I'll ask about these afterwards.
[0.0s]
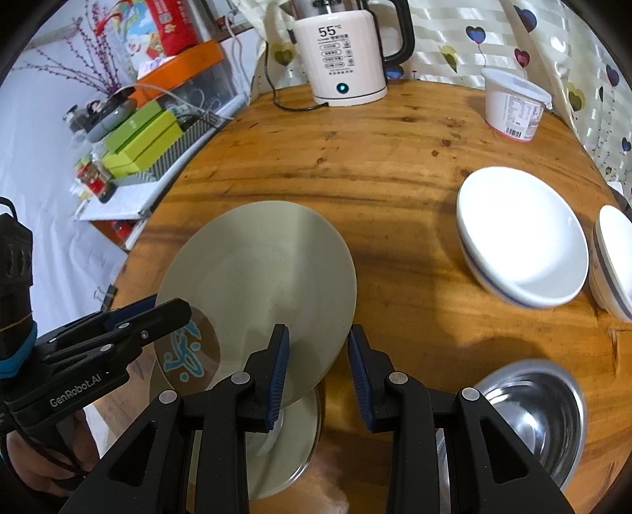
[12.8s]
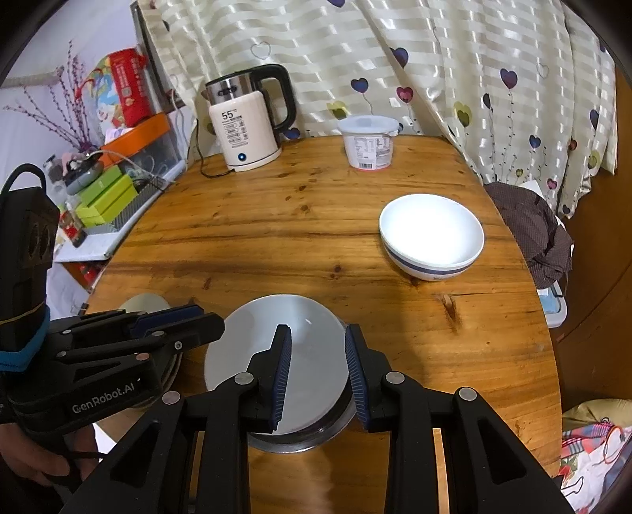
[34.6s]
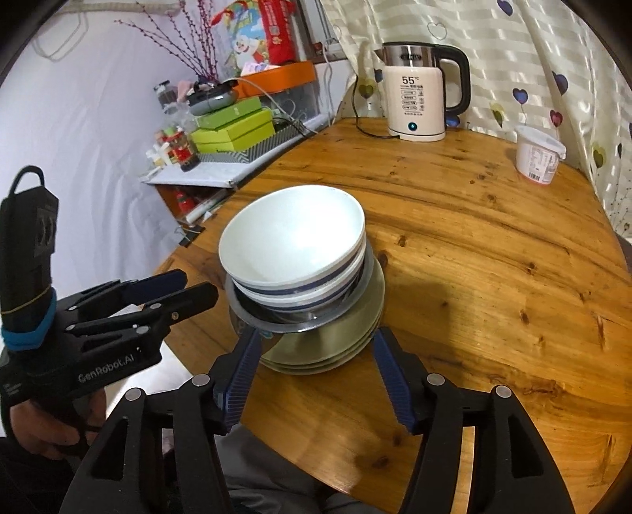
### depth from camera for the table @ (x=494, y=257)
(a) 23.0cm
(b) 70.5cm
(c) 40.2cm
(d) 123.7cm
a

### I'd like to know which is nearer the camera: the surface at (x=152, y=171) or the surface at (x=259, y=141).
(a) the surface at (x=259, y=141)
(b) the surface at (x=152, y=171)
a

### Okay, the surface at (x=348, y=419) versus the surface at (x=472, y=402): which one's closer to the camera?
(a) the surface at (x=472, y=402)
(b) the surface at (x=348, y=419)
a

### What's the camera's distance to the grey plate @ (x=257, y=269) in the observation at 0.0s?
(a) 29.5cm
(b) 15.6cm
b

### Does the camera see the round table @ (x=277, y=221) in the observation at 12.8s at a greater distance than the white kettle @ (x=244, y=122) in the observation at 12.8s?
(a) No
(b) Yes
a

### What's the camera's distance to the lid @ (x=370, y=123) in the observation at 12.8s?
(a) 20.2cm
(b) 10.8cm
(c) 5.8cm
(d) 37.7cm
d

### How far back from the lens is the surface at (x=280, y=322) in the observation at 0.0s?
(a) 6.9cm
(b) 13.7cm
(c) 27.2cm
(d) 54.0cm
b

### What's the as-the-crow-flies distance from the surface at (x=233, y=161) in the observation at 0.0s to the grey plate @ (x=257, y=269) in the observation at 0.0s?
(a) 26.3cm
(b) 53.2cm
a

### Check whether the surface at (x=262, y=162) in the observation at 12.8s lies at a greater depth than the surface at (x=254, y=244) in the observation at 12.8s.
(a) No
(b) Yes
b

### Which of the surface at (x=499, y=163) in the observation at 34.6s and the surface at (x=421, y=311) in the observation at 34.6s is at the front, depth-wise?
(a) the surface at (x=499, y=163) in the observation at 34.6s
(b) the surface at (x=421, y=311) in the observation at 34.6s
b

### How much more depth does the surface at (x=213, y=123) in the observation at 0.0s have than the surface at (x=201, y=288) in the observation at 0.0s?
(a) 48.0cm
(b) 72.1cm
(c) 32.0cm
c

